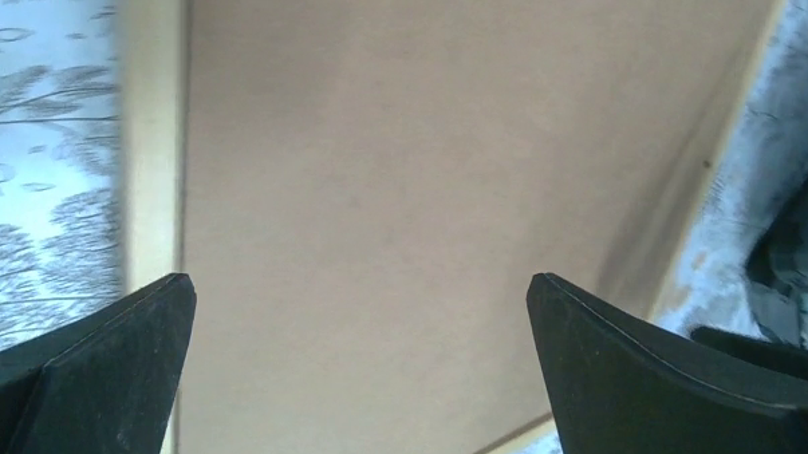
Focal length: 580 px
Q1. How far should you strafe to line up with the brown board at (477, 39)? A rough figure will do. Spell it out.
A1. Right four centimetres

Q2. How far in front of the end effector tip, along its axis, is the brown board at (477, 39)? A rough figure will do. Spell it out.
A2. Twelve centimetres

